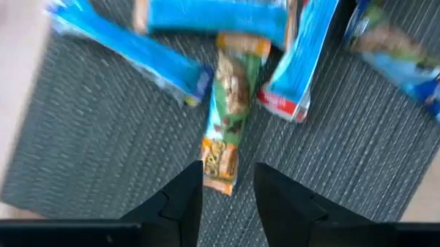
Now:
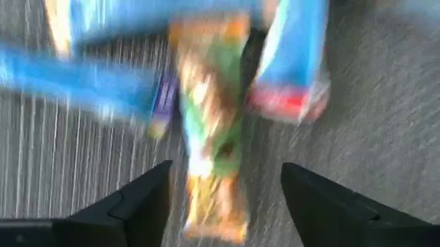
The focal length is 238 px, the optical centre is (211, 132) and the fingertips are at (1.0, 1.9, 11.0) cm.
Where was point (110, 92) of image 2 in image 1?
[166, 67]
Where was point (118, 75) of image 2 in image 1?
[174, 57]
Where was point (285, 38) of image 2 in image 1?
[292, 65]
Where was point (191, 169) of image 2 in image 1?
[208, 132]
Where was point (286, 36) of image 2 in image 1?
[292, 63]
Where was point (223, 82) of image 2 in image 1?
[244, 82]
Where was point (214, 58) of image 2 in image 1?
[241, 64]
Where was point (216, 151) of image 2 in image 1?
[227, 127]
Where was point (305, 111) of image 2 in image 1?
[292, 116]
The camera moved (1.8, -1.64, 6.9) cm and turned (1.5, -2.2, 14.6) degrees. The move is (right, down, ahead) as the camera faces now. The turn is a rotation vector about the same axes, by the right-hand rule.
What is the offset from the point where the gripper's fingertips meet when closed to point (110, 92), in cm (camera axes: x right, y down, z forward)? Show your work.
Match in image 1: (166, 67)
Lens distortion: small
With the camera's turn undone = (166, 67) rotated by (-1.5, 2.2, -14.6) degrees = (162, 86)
Shift in x = 162 − 110 = 52 px
Pixels from centre = 162 − 211 = -49 px
Depth = (focal length × move right − pixels from centre × move ahead) / shift = (238 × 1.8 − (-49) × 6.9) / 52 = (428.4 − (-338.1)) / 52 = 766.5 / 52 = 14.7 cm
Right of the camera = (x − centre x) × depth / focal length = (110 − 211) × 14.7 / 238 = -6.2 cm
Down from the camera = (y − centre y) × depth / focal length = (92 − 132) × 14.7 / 238 = -2.5 cm
Offset = (right, down, depth) − fingertips = (-6.2, -2.5, 14.7) − (1.0, 1.9, 11.0) = (-7.2, -4.4, 3.7) cm
Between the fingers? no
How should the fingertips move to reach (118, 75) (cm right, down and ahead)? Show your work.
Match in image 1: (174, 57)
Lens distortion: small
With the camera's turn undone = (174, 57) rotated by (-1.5, 2.2, -14.6) degrees = (167, 75)
Shift in x = 167 − 118 = 49 px
Pixels from centre = 167 − 211 = -44 px
Depth = (focal length × move right − pixels from centre × move ahead) / shift = (238 × 1.8 − (-44) × 6.9) / 49 = (428.4 − (-303.6)) / 49 = 732 / 49 = 14.9 cm
Right of the camera = (x − centre x) × depth / focal length = (118 − 211) × 14.9 / 238 = -5.8 cm
Down from the camera = (y − centre y) × depth / focal length = (75 − 132) × 14.9 / 238 = -3.6 cm
Offset = (right, down, depth) − fingertips = (-5.8, -3.6, 14.9) − (1.0, 1.9, 11.0) = (-6.8, -5.5, 3.9) cm
Between the fingers? no
